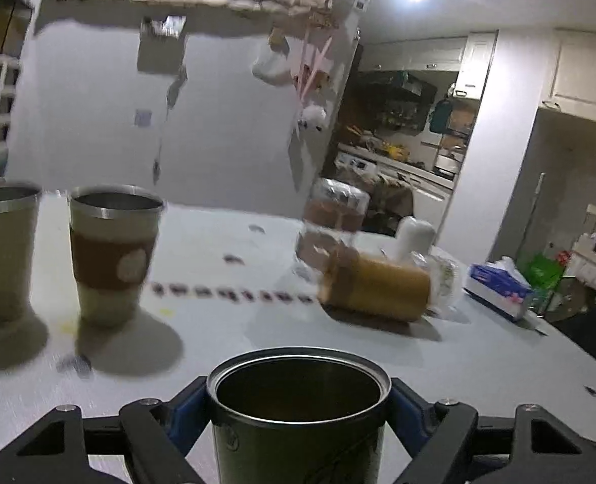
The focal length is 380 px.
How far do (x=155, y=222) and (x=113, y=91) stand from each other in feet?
3.37

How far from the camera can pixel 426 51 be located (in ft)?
8.20

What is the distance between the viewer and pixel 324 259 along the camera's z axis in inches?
18.54

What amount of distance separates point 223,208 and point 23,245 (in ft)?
3.60

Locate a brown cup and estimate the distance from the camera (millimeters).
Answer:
(376, 286), 406 millimeters

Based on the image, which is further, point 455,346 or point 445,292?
point 445,292

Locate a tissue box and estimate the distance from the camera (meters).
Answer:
(500, 289), 0.568 meters

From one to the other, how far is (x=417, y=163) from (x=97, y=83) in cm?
262.7

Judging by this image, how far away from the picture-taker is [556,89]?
144.7 cm

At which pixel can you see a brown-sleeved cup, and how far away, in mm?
(116, 261), 259 mm

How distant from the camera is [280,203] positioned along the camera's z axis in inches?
54.85

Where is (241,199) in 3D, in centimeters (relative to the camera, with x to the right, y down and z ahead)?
(-20.1, -15.3, 134.0)

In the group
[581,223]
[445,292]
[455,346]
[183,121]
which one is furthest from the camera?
[581,223]

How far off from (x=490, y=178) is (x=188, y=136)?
1554 millimetres

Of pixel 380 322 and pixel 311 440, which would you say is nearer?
pixel 311 440

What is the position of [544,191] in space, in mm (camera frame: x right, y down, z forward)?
(1384, -337, 1800)

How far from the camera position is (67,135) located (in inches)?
40.89

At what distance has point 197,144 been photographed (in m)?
1.22

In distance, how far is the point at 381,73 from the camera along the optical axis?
3.05 m

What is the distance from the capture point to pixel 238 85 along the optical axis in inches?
46.87
